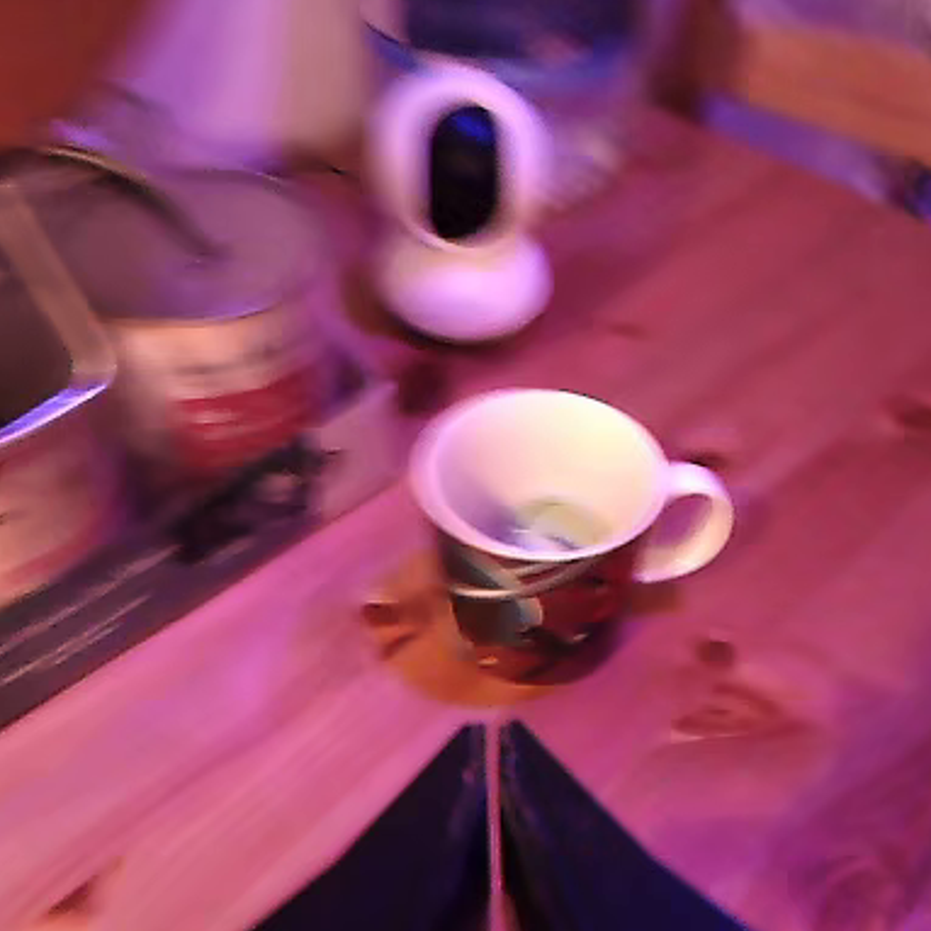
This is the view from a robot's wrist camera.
The width across the cup near 553,504 works out to 8.9 cm.
From the lens, the cup near 553,504 is about 42.2 cm away.
